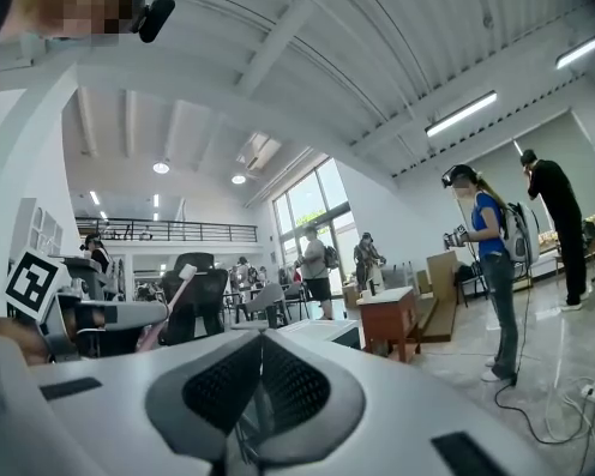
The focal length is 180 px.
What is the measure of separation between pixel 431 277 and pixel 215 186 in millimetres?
8222

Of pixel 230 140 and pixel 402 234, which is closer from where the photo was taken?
pixel 402 234

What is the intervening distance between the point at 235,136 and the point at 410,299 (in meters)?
6.534

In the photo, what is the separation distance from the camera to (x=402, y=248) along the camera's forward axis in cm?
393.7

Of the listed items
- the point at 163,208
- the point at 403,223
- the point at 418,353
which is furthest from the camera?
the point at 163,208

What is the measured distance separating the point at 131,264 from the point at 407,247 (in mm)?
7740

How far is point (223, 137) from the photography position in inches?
215.34

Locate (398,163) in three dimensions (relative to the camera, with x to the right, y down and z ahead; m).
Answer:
(2.096, -1.497, 3.422)

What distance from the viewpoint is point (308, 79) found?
1488 millimetres

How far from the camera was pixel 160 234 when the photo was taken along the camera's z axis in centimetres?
562.1

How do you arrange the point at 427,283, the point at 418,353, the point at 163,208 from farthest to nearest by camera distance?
the point at 163,208, the point at 427,283, the point at 418,353

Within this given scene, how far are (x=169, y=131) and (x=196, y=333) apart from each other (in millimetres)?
6455

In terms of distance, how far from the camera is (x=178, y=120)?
172.33 inches

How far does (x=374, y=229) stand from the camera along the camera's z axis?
442.0cm

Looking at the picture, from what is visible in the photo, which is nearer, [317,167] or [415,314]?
[415,314]

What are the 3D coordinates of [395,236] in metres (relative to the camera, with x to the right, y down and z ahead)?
(2.274, -0.034, 4.067)

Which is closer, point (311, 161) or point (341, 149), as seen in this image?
point (341, 149)

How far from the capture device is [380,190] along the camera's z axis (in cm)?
430.2

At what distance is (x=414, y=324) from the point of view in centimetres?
163.5

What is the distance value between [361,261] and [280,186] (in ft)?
15.131

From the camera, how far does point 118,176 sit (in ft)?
15.937

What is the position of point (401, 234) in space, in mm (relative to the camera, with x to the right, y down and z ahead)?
(2373, -88, 3969)

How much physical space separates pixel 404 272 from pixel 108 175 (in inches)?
393.81
